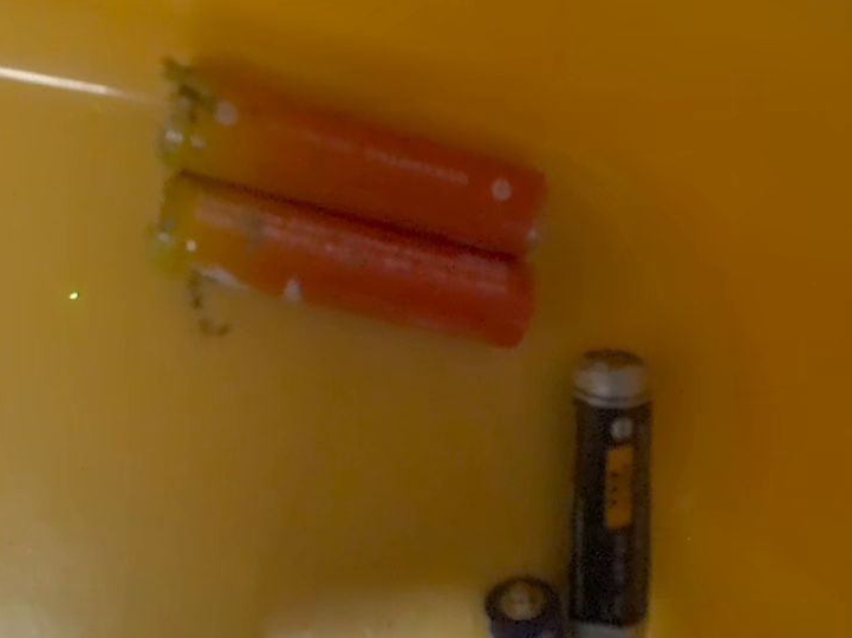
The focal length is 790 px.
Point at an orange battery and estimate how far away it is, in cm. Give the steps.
Location: (244, 135)
Endpoints: (171, 110), (540, 209)
Apparent size = sqrt((540 - 171)^2 + (209 - 110)^2) = 382 px
Physical size ≈ 4.2 cm
Depth = focal length * physical size / apparent size = 790 * 4.2 / 382 = 8.7 cm
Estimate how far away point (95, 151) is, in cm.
9.2
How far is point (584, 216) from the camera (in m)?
0.103
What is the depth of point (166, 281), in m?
0.095
